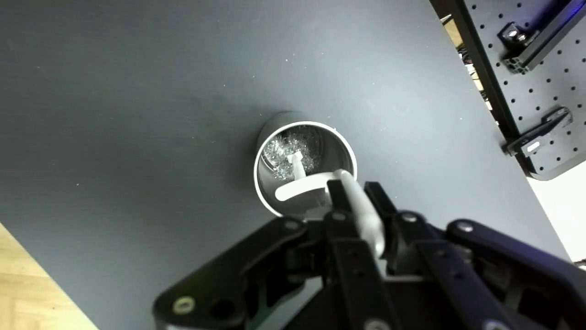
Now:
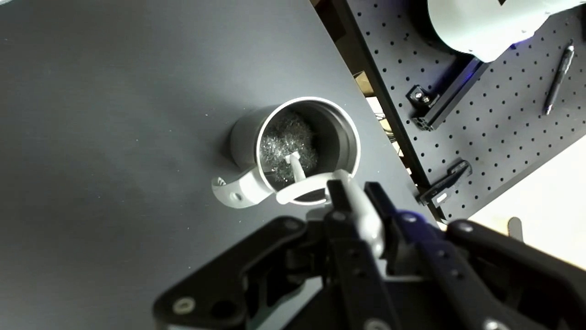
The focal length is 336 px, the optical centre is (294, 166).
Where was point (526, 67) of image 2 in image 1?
out of view
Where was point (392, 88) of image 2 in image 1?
[481, 26]
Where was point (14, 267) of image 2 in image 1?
[128, 195]
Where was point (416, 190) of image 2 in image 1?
[504, 139]
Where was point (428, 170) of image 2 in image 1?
[519, 118]
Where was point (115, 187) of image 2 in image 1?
[206, 128]
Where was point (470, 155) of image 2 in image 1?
[571, 102]
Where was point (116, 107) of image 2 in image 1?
[206, 54]
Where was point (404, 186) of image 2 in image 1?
[490, 136]
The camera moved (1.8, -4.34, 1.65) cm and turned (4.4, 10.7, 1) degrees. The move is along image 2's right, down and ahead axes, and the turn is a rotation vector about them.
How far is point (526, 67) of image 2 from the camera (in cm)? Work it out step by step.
Match in image 1: out of view, so can't triangulate
Estimated depth ≈ 58.7 cm
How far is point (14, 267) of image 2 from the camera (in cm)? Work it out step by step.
Match in image 1: (128, 195)
Lens distortion: small
Corrected for the turn = (128, 195) rotated by (-4.4, -10.7, -1) degrees = (39, 230)
Disparity in y = 230 − 267 = -37 px
Pixels from centre = 230 − 166 = 64 px
Depth = (focal length × move down − pixels from centre × move ahead) / disparity = (336 × (-4.34) − 64 × 1.65) / (-37) = (-1458.24 − 105.6) / (-37) = -1563.84 / (-37) = 42.3 cm
